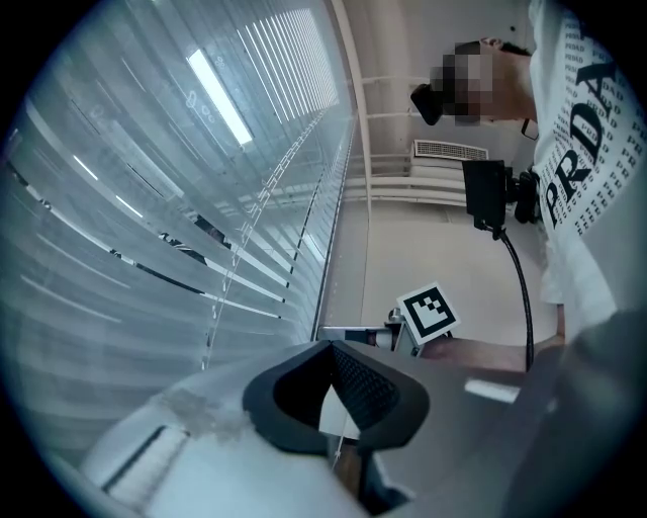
| the point at (x=385, y=167) depth (from camera) | 2.06 m |
| camera-nearest of the point at (x=417, y=221) and the point at (x=461, y=270) | The point at (x=461, y=270) |
| farther object (the point at (x=424, y=234) | the point at (x=378, y=306)) | The point at (x=424, y=234) |
| farther from lens, the point at (x=428, y=216) or the point at (x=466, y=240) | The point at (x=428, y=216) |
